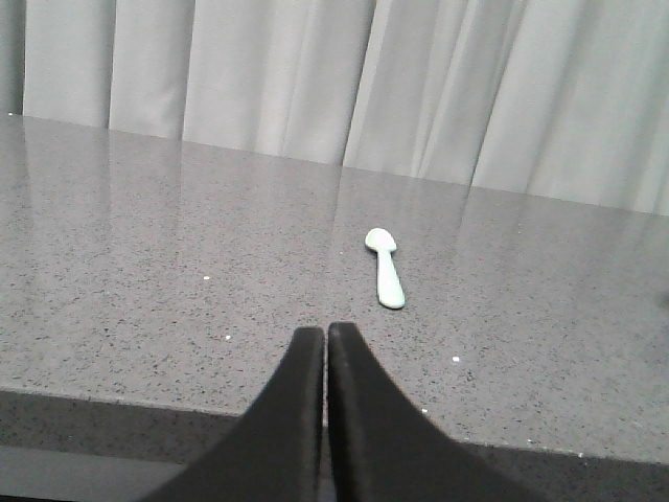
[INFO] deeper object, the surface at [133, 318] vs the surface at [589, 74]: The surface at [589, 74].
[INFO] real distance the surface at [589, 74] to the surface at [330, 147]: 17.5 inches.
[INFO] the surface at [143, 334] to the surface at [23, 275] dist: 4.6 inches.
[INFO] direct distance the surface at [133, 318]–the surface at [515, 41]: 29.3 inches.
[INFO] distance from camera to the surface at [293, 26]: 32.4 inches.
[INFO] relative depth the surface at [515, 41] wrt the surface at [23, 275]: 17.8 inches.
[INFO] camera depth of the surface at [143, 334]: 13.3 inches.
